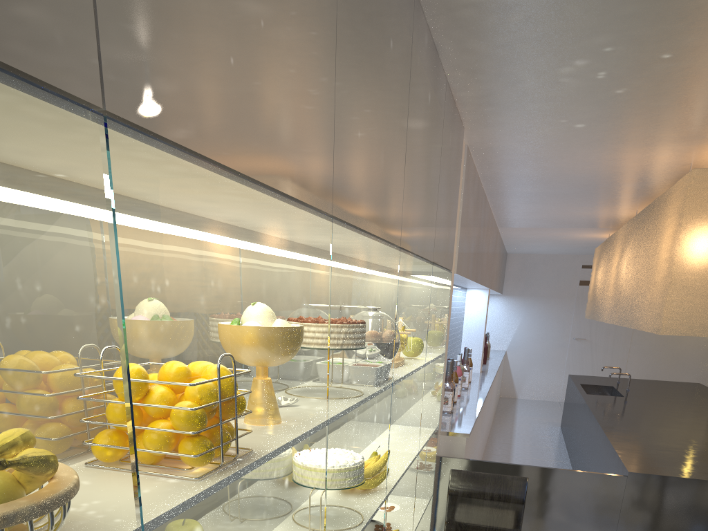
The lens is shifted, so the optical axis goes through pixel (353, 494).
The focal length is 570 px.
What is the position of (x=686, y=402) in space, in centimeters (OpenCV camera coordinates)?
(170, -47, 292)

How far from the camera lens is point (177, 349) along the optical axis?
1.15 ft

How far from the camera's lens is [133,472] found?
12.7 inches

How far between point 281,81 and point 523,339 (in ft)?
16.4

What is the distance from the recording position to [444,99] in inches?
43.7

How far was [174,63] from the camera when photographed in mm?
314

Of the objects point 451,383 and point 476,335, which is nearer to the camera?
point 451,383

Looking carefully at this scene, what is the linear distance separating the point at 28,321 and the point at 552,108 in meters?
1.40

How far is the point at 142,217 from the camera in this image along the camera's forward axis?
30cm

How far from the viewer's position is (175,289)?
341 millimetres

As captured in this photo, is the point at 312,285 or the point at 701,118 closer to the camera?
the point at 312,285

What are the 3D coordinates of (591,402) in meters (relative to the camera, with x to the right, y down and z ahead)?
(1.18, -0.46, 2.83)

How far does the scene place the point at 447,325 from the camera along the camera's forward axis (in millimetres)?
1676

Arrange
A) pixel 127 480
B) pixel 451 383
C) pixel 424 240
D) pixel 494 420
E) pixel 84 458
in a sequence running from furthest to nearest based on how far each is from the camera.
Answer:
pixel 494 420 → pixel 451 383 → pixel 424 240 → pixel 127 480 → pixel 84 458

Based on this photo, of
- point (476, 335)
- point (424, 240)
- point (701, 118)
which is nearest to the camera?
point (424, 240)

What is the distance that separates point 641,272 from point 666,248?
331mm

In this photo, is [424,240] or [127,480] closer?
[127,480]

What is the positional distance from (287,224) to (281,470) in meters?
0.21

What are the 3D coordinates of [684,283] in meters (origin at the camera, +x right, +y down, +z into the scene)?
(0.91, -0.58, 1.56)

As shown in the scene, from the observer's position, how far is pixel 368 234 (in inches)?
28.3

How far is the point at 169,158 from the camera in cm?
32

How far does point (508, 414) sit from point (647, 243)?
253cm

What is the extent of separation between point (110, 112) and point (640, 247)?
224cm
